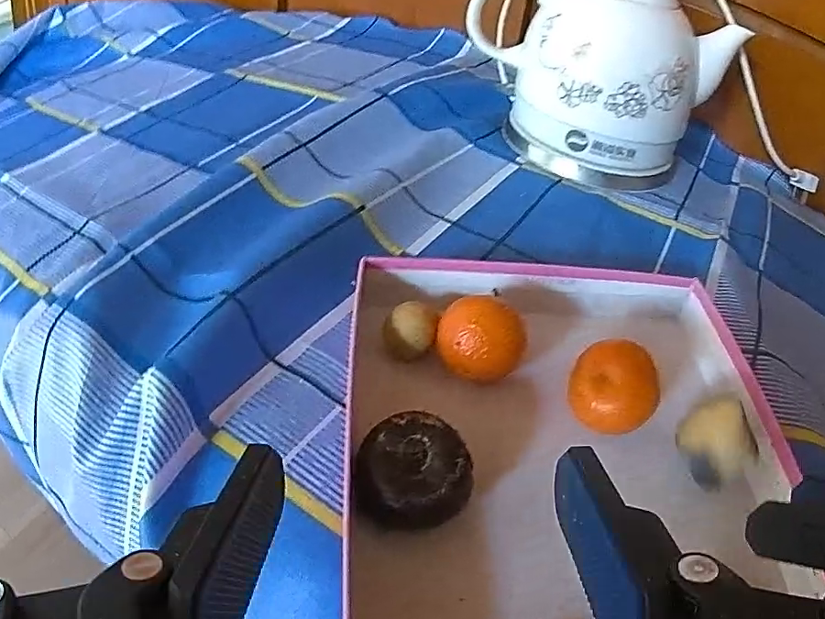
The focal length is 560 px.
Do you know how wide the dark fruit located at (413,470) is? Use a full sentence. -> The dark fruit located at (413,470) is approximately 4.3 centimeters in width.
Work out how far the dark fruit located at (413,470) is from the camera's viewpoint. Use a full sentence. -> The estimated depth of the dark fruit located at (413,470) from the camera is 19.3 centimeters.
